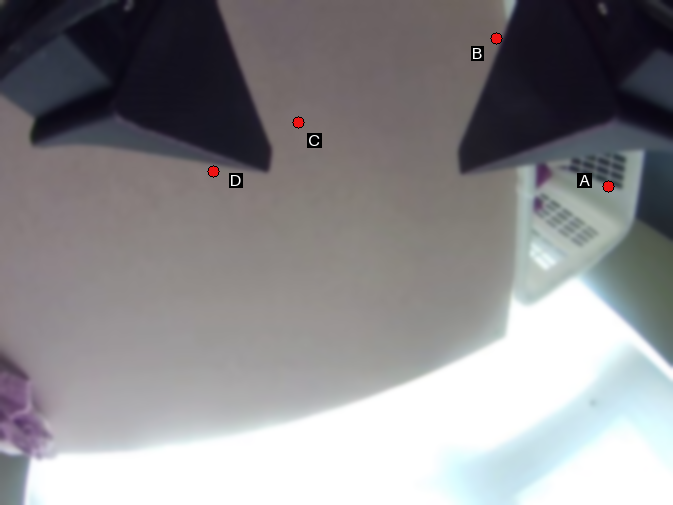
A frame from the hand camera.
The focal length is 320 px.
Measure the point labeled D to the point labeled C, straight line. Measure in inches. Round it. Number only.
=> 4
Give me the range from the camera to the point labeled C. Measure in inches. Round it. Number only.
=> 11
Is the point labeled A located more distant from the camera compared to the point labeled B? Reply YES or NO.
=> YES.
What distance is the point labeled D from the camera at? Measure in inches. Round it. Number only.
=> 11
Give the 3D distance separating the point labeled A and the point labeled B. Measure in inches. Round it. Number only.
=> 20
